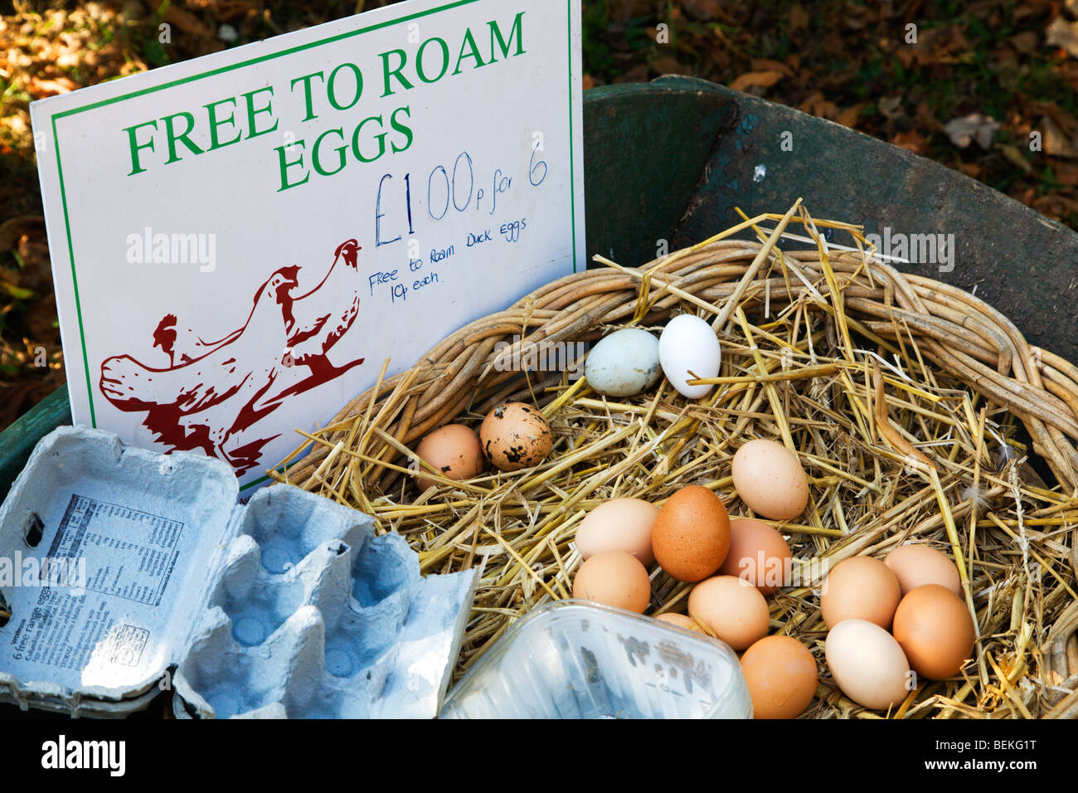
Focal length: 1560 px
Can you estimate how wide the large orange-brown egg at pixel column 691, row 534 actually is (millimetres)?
around 46 millimetres
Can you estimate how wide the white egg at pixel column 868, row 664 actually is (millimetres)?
around 41 millimetres
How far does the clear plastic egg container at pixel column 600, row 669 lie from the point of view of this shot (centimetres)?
around 88.9 centimetres
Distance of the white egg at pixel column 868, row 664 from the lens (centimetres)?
around 88.9 centimetres
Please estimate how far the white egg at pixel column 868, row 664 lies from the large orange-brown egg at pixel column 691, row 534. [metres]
around 0.126 metres
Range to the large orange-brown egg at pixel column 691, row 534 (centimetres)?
around 92.6 centimetres
